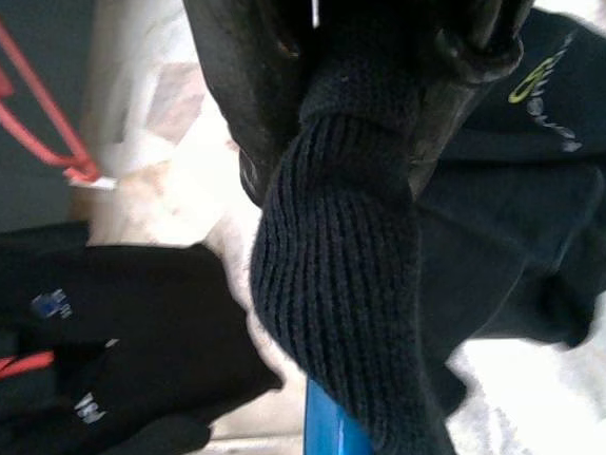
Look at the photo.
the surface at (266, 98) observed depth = 6.1cm
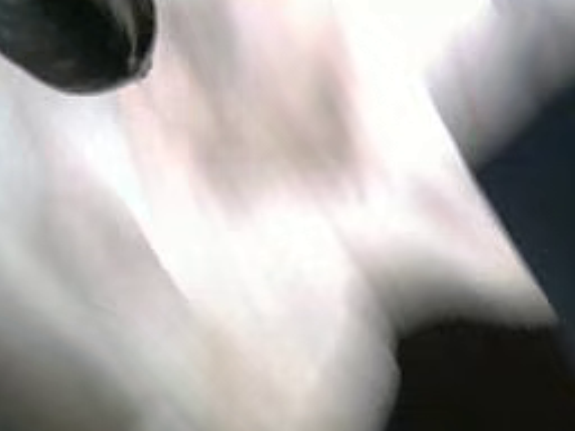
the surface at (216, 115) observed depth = 108.5cm
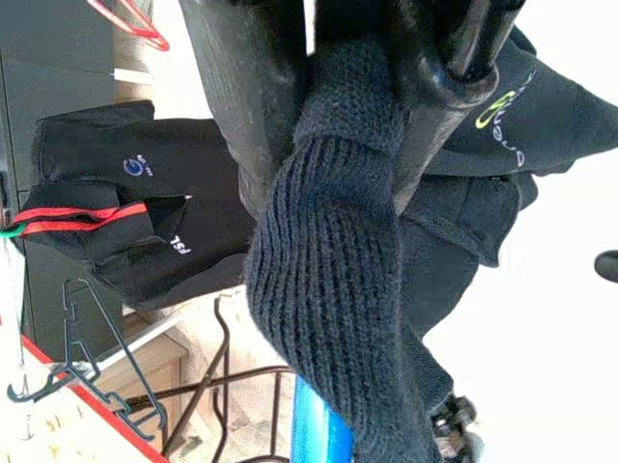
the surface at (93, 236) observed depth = 63.0cm
